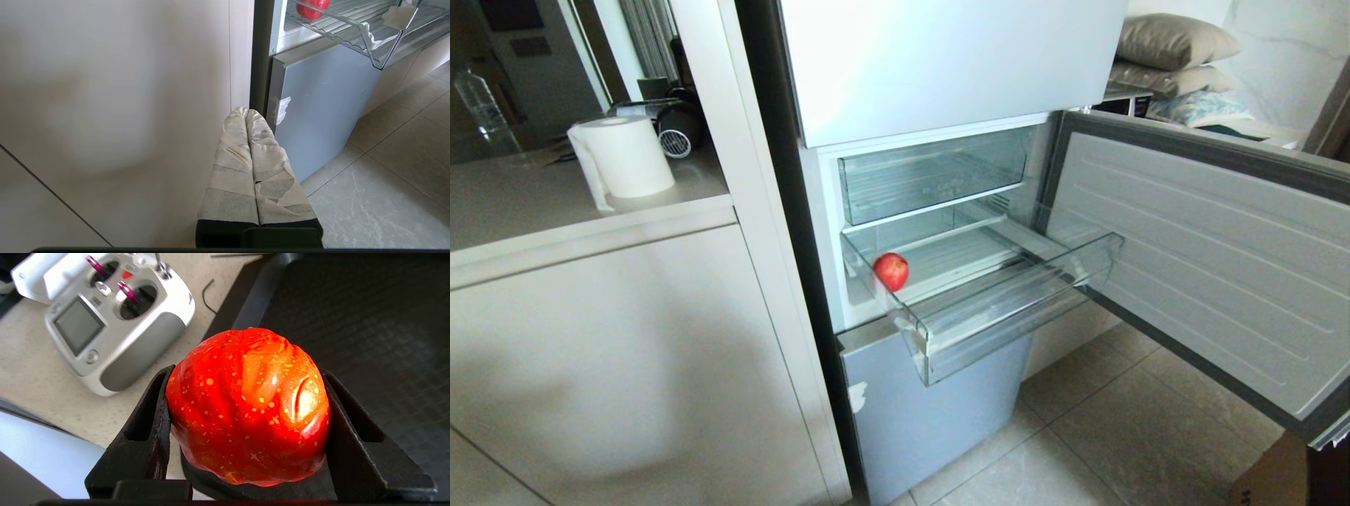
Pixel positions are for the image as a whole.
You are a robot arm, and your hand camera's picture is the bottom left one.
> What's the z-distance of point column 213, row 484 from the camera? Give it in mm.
Somewhere near 191 mm.
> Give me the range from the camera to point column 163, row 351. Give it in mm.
Its depth is about 287 mm.
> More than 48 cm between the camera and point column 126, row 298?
No
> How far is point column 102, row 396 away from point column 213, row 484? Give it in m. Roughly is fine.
Just about 0.16 m.
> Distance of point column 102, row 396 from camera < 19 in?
Yes
